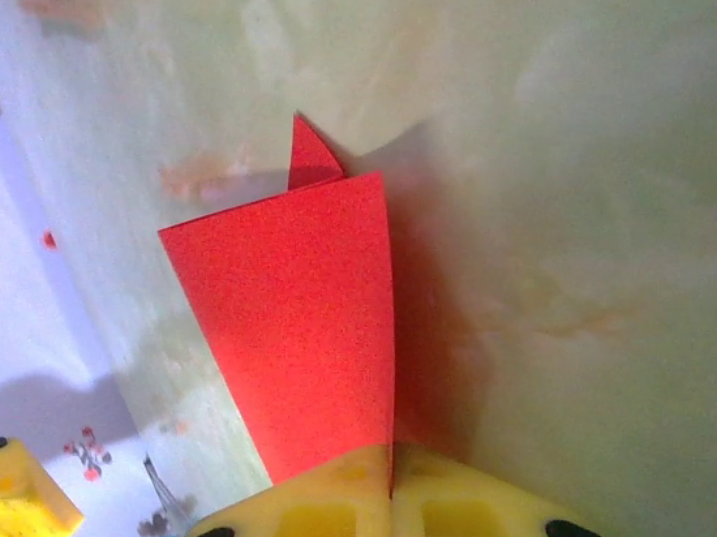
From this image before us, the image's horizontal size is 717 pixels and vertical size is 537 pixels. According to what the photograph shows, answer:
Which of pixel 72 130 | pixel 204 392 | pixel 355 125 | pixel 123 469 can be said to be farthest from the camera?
pixel 123 469

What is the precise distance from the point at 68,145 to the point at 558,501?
1.020ft

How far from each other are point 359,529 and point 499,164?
0.049m

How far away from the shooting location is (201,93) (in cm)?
12.3

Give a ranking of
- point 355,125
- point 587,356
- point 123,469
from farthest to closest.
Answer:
point 123,469, point 355,125, point 587,356

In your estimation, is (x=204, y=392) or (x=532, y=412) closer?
(x=532, y=412)

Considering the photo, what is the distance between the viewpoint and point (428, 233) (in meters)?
0.076

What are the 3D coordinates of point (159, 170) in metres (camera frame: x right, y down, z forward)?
(-0.066, -0.033, 0.172)

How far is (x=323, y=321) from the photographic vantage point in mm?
101

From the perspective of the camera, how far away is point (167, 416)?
1.185 ft

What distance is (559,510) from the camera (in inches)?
2.54

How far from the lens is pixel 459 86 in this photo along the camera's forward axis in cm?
6.2

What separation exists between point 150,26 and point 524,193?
0.385ft

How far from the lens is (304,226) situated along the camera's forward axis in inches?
3.68

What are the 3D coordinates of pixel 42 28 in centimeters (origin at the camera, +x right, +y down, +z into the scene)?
(-14.6, -11.1, 23.9)

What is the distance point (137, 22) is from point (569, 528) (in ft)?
0.504

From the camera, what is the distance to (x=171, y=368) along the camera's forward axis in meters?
0.284

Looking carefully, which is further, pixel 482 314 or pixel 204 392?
pixel 204 392

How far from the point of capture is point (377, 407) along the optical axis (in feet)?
0.325

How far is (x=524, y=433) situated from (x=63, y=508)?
129 millimetres

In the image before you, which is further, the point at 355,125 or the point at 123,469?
the point at 123,469

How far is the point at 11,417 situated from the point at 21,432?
0.022 meters

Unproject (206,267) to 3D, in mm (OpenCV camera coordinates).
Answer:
(-38, 0, 130)
